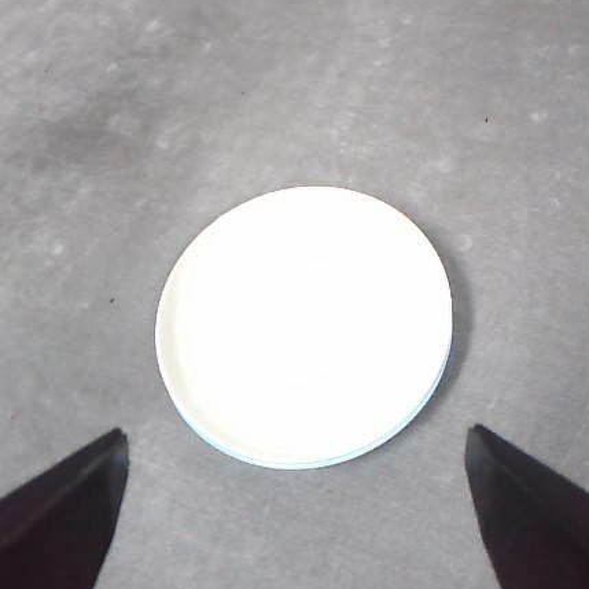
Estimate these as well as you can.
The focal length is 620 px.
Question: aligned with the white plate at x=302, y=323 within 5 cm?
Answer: no

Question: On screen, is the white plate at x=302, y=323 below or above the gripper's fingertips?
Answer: above

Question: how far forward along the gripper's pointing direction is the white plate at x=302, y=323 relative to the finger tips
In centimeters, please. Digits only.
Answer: 30.5

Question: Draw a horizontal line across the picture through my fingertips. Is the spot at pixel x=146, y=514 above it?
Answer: no

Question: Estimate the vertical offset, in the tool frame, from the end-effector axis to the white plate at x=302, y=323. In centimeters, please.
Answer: down: 10.6

